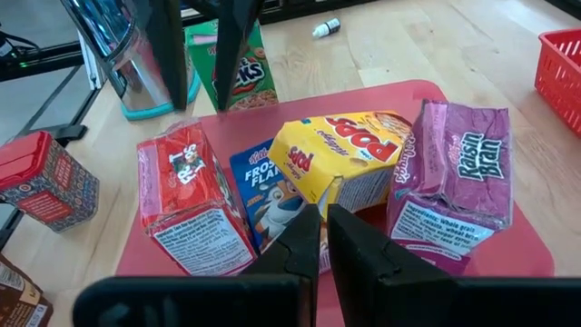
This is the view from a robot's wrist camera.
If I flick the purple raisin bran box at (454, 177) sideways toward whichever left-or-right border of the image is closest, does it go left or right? right
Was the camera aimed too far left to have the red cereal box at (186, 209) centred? no
